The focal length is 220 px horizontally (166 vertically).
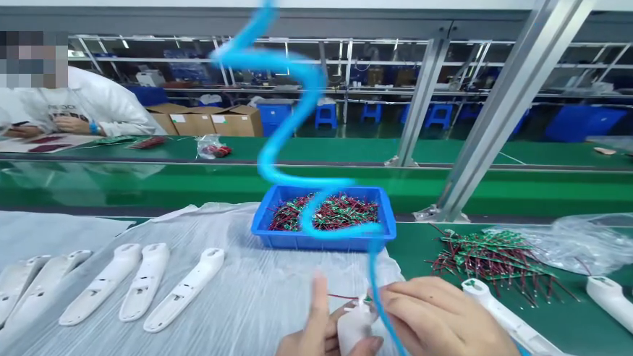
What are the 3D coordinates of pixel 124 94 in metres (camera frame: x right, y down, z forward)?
(-0.874, -0.499, 1.105)

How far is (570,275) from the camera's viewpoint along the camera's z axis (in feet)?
1.135

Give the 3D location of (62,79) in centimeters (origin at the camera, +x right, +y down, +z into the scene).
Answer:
(-104.4, -53.2, 101.2)

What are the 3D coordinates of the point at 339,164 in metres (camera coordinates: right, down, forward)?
(0.082, -0.062, 0.801)

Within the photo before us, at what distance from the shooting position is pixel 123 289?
1.113ft

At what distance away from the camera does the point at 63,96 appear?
1061mm

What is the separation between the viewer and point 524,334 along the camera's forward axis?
25.3 centimetres

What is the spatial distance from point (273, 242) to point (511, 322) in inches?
14.76

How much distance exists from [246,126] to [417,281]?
221.0 cm

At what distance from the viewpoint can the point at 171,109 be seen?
82.23 inches

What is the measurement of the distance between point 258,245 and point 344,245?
0.163 m

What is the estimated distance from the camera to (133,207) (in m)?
1.613

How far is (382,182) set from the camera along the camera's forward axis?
2.816 ft

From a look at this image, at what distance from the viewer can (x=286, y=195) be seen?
522 mm

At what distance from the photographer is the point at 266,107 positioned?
3.423 metres

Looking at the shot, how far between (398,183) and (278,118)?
3.028 metres
